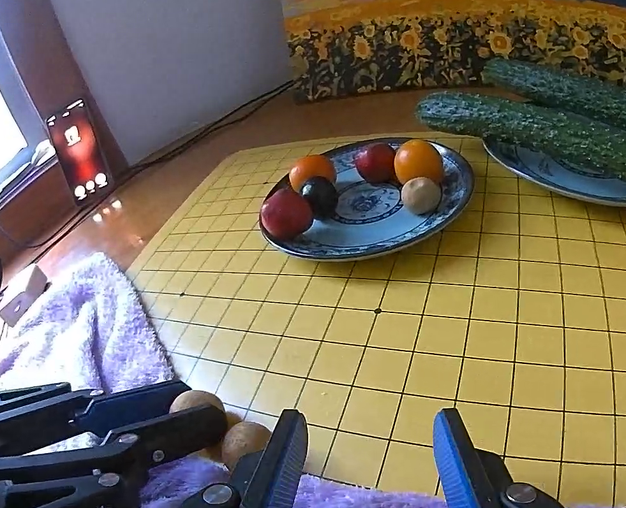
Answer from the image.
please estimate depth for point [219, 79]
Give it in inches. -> 22.5
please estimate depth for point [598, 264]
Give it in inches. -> 6.9
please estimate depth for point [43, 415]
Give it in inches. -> 5.4
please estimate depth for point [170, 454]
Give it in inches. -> 5.0
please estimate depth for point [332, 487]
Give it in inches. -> 4.8
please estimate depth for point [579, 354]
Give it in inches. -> 5.6
